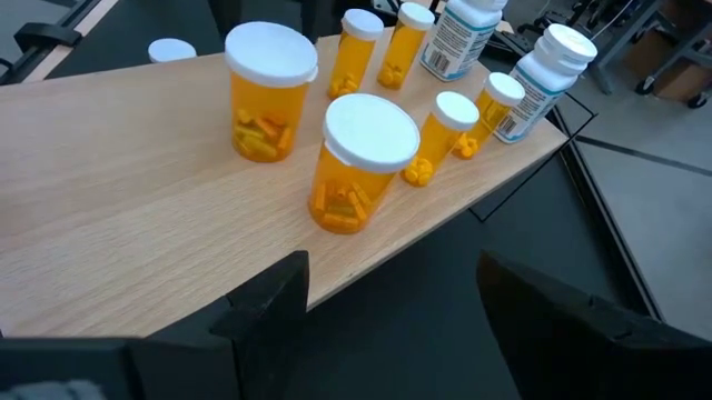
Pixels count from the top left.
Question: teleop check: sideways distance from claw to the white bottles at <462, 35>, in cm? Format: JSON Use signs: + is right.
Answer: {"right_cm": 7.5}

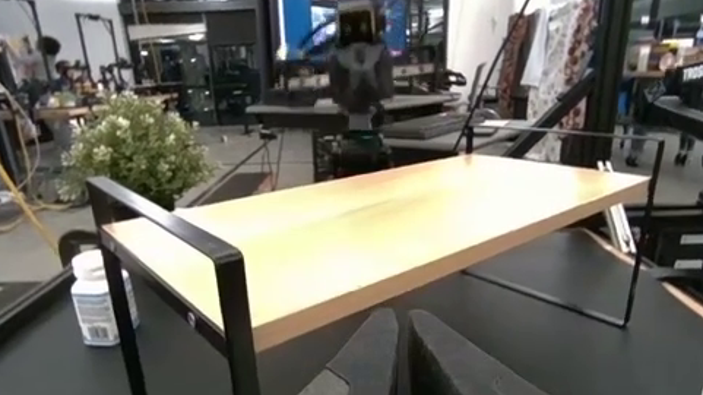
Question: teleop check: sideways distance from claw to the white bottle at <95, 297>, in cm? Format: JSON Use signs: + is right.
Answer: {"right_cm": -24.9}

